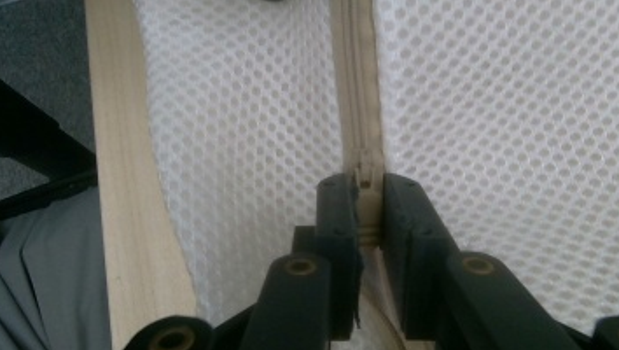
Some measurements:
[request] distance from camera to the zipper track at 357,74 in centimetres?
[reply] 10.0
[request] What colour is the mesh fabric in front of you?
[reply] The mesh fabric is white.
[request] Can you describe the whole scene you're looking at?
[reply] My dark gripper fingers are at a zip that runs between two areas of holed mesh fabric. The fabric lies on a light wooden surface, and to the left there is dark carpet and some grey cloth.
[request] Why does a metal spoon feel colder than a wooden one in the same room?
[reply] Metal conducts heat away from your hand faster than wood does, so it feels colder even at the same temperature.
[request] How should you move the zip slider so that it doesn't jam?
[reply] Grip the slider firmly and pull it smoothly in line with the track, keeping the mesh fabric clear of the teeth.
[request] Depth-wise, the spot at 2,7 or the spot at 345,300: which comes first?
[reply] spot at 345,300
